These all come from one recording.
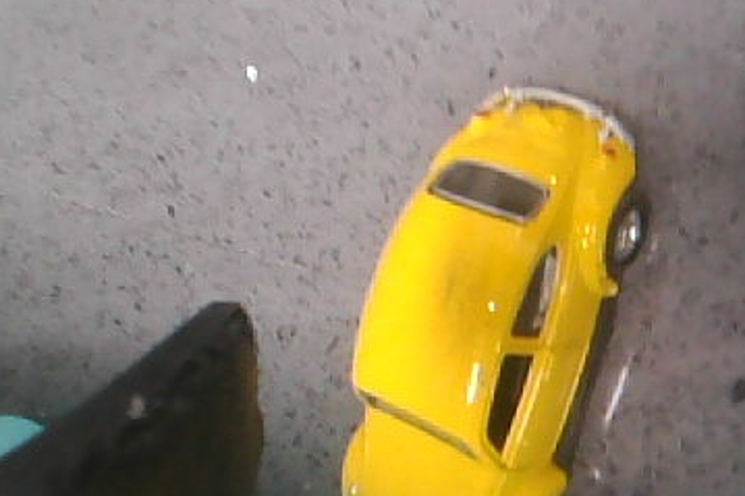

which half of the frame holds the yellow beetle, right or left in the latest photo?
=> right
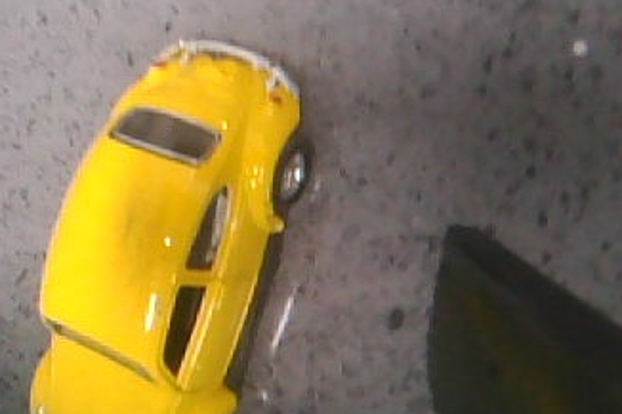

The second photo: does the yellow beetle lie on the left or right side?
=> left
